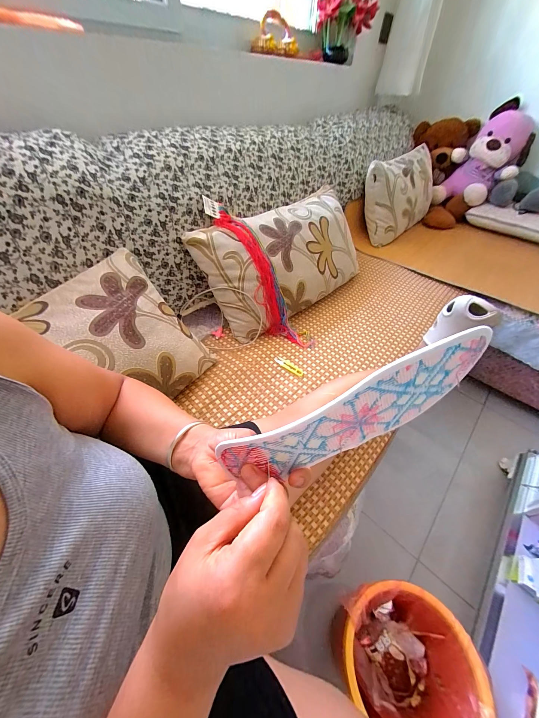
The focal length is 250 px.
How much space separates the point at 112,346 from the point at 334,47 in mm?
1776

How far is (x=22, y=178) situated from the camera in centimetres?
52.5

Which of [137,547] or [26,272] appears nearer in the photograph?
[137,547]

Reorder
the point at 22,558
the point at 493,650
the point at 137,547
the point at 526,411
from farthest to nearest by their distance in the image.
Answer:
the point at 526,411, the point at 493,650, the point at 137,547, the point at 22,558

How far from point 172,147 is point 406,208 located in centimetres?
107.0

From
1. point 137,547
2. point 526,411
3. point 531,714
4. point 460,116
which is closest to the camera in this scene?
point 137,547

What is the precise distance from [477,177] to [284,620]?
2187 millimetres

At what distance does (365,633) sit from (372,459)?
348 millimetres

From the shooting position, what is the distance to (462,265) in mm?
1221

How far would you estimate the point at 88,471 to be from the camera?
234 mm

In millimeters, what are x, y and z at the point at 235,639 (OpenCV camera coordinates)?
(-18, 153, 129)

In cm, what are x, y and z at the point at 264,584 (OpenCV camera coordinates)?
(-0.3, 12.7, 13.5)

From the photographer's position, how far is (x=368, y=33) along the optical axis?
1380 mm

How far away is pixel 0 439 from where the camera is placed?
0.17 meters

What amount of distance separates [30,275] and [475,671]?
46.31 inches

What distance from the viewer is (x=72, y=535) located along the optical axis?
19.4 centimetres

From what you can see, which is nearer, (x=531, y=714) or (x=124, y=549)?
(x=124, y=549)

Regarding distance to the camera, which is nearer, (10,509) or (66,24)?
(10,509)

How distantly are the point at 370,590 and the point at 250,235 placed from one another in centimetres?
92.8

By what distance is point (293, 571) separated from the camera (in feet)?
0.49

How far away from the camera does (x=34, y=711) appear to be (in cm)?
14.4

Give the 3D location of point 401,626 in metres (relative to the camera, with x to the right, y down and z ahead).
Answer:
(0.314, 0.638, 0.571)

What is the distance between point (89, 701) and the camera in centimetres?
16.1
